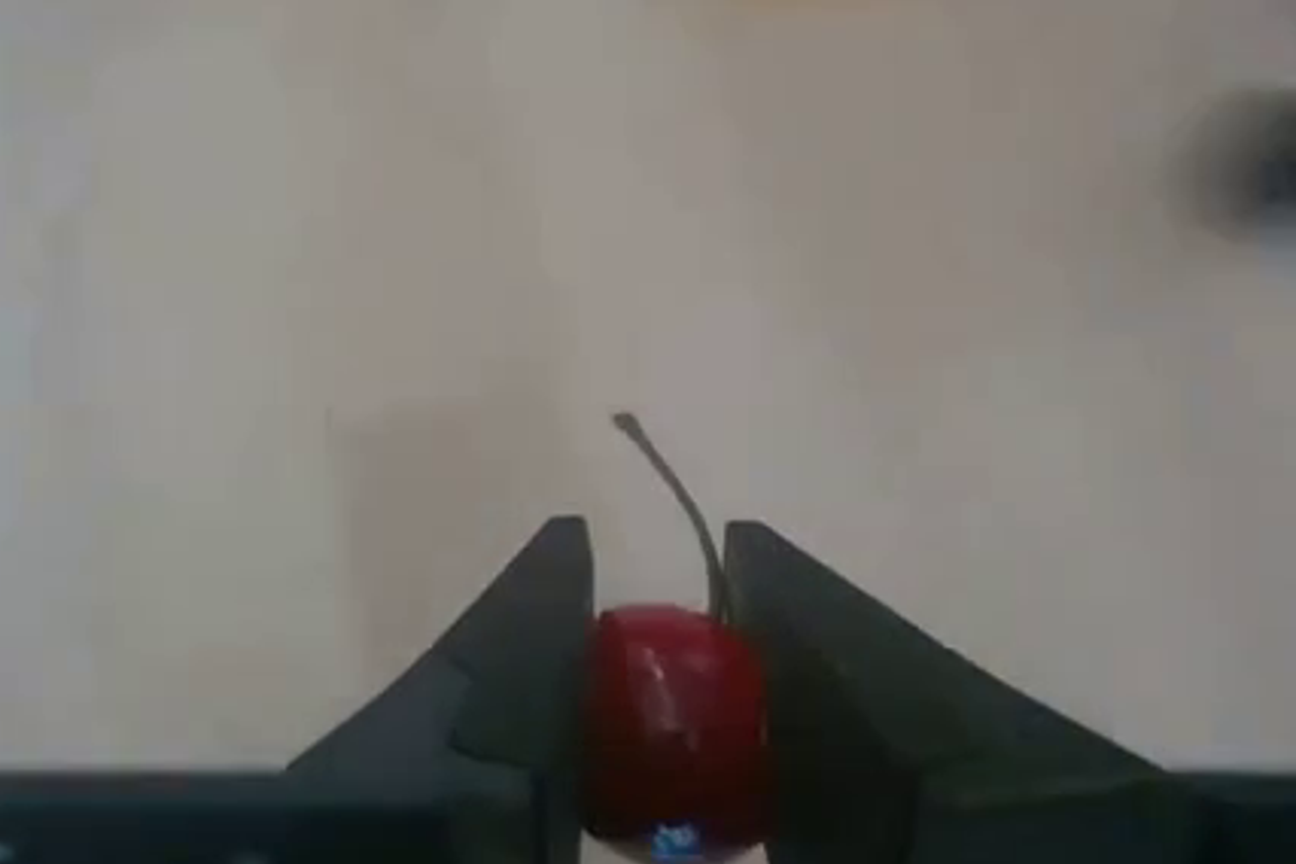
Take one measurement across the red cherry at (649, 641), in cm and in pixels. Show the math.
Physical size ~ 1.4 cm
Edge pixels: (591, 641), (746, 641)
Apparent size = 746 - 591 = 155 px
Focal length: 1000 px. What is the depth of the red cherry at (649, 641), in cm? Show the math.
Depth = focal length * physical size / apparent size = 1000 * 1.4 / 155 = 9.0 cm
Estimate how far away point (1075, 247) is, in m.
0.184
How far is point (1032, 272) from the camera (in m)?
0.184
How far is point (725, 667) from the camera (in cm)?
8.5
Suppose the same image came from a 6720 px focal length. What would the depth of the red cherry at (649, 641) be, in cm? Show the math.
Depth = focal length * physical size / apparent size = 6720 * 1.4 / 155 = 60.7 cm
